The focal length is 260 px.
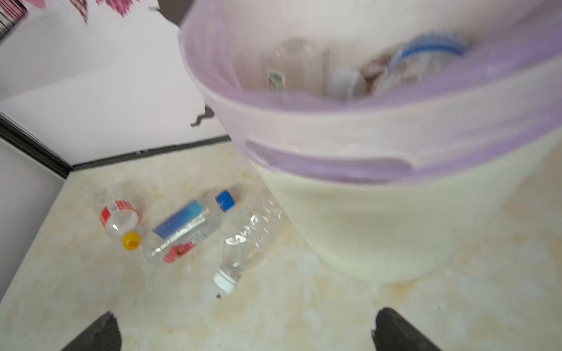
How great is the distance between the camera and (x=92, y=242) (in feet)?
1.708

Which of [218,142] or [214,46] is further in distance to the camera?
[218,142]

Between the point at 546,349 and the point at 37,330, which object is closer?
the point at 546,349

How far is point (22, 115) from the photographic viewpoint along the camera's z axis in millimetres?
564

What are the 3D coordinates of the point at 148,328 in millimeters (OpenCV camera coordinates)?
(-209, 225, 390)

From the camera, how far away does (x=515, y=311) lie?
0.305m

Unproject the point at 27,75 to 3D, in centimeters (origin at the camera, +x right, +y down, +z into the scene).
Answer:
(-52.9, -19.5, 48.5)

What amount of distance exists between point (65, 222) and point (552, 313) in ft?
2.743

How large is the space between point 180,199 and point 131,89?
0.781 feet

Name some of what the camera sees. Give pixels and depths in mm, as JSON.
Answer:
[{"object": "lilac bag", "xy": [391, 154], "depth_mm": 123}]

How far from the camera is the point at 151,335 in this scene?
38.4 centimetres

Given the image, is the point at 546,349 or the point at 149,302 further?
the point at 149,302

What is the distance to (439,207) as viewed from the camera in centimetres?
16.5

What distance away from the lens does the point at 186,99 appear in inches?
21.25

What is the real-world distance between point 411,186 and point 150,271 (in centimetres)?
45.2

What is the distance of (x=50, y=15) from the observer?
15.78 inches

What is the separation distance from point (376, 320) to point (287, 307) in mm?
283

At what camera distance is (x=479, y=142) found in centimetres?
11.6
